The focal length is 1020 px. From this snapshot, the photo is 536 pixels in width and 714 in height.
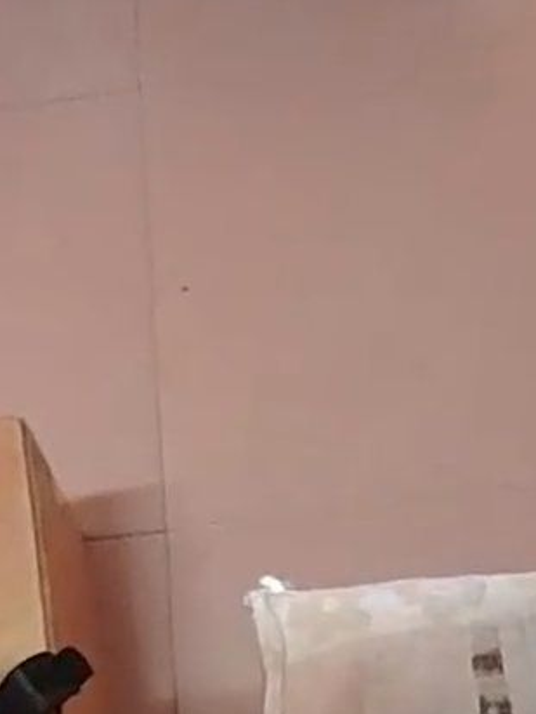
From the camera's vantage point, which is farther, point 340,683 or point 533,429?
point 533,429

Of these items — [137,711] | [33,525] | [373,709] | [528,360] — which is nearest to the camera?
[373,709]

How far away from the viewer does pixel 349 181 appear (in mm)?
1818

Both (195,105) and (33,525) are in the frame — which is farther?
(195,105)

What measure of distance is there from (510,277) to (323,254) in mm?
317

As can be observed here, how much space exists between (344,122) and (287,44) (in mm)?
170

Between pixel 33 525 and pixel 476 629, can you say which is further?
pixel 33 525

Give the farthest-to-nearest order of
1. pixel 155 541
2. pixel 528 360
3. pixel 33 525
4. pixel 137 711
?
pixel 528 360 → pixel 155 541 → pixel 137 711 → pixel 33 525

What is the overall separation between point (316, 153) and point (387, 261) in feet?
0.786

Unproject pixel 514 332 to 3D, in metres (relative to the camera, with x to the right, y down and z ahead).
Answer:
(0.397, -0.041, 1.697)

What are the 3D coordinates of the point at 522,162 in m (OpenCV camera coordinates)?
(0.398, -0.306, 1.622)

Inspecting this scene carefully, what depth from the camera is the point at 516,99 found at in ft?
5.220

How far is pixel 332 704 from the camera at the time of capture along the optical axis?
0.374 metres

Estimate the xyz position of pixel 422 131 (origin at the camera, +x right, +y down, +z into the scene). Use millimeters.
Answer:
(260, -381, 1731)

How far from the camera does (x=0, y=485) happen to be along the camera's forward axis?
2.405 ft

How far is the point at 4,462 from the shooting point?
74.2 centimetres

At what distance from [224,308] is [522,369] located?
531 millimetres

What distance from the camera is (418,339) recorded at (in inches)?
69.13

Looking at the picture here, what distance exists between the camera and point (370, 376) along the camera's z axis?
5.908 feet

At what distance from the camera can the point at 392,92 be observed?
5.688 ft

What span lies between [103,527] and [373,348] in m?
0.918

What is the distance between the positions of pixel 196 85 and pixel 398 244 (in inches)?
18.37

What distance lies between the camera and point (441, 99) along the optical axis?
5.608ft
